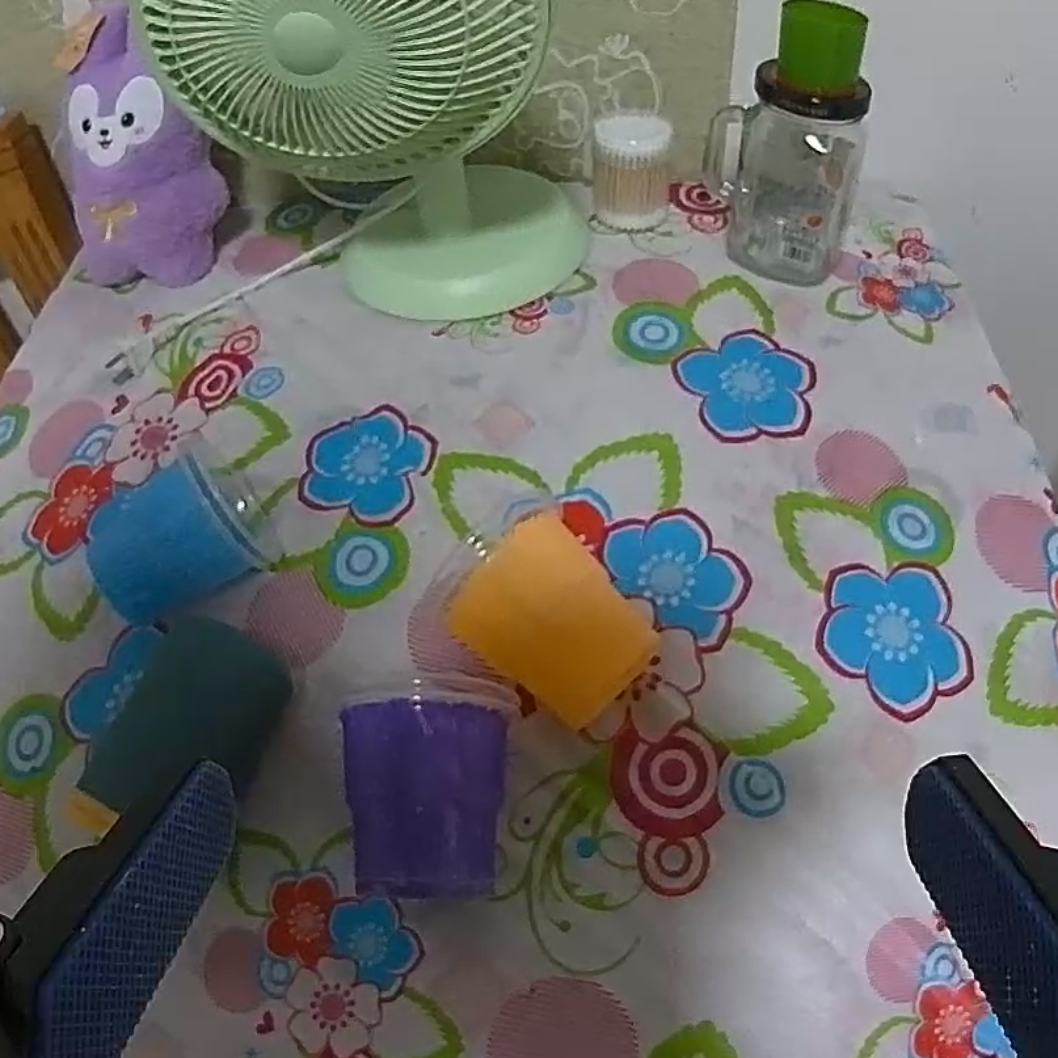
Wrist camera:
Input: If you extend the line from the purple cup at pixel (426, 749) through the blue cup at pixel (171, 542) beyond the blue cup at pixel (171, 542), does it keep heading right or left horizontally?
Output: left
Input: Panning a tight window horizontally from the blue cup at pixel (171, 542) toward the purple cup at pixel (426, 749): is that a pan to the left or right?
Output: right
